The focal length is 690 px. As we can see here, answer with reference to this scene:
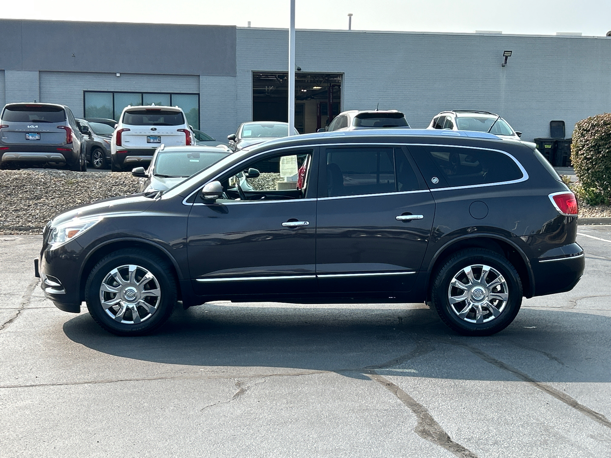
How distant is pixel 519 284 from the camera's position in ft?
20.0

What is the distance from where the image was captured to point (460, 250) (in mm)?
6137

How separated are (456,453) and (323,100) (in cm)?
4435

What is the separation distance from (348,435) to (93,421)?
1.53 m

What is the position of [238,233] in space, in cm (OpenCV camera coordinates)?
(-58, 4, 594)

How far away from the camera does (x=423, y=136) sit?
6.24 meters

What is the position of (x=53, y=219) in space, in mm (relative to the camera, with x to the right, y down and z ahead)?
(-2363, -91, 6477)

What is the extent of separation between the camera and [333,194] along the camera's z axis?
6047 millimetres

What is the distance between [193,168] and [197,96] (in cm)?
2032

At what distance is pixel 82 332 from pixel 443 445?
3.67 m

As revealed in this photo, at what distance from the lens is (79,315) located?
684 cm

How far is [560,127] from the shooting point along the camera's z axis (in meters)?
31.9

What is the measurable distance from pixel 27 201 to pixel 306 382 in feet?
36.9

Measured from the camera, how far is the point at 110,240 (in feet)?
19.5

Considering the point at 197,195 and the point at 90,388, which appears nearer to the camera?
the point at 90,388

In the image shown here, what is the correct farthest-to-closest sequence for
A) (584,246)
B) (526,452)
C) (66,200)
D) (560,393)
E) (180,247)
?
(66,200)
(584,246)
(180,247)
(560,393)
(526,452)

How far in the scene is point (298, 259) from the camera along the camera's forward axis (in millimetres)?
5965

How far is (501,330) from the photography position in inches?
246

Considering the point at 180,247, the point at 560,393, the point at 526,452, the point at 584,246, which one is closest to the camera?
the point at 526,452

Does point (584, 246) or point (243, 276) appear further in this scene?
point (584, 246)

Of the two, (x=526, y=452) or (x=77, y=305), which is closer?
(x=526, y=452)

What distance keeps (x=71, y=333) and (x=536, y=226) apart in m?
4.22

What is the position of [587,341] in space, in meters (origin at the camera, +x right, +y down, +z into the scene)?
(2.45, 0.98, 5.99)
